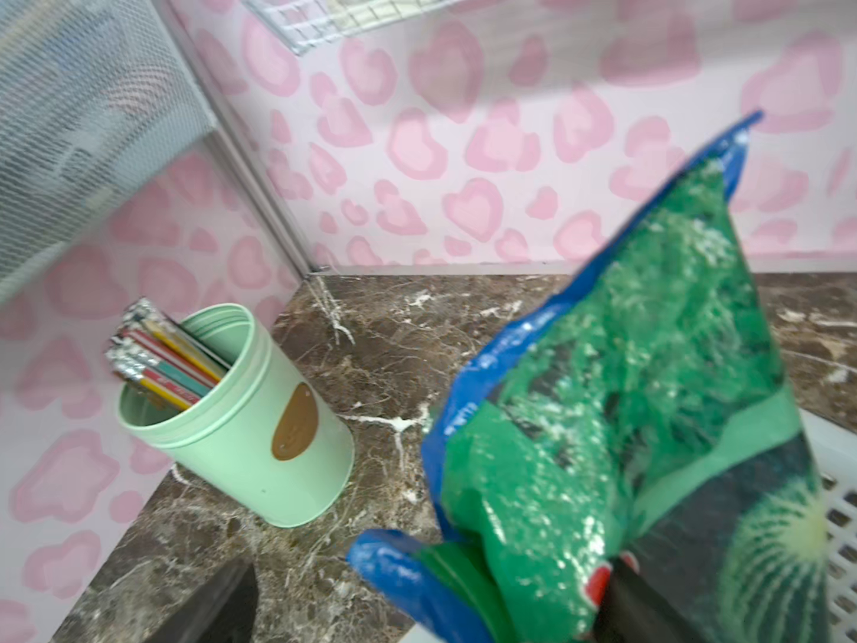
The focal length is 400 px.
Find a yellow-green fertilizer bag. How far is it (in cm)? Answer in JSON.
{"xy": [580, 409], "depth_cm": 8.4}
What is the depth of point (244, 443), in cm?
27.0
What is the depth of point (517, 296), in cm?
43.3
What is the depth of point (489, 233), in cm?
48.3
